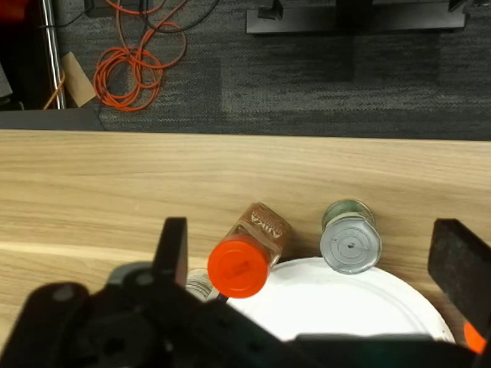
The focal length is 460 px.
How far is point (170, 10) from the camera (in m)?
1.498
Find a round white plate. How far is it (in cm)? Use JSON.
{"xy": [312, 300], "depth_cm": 41.9}
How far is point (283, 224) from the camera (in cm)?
40.3
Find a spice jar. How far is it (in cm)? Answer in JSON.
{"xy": [243, 257], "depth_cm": 31.8}
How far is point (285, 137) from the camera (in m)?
0.406
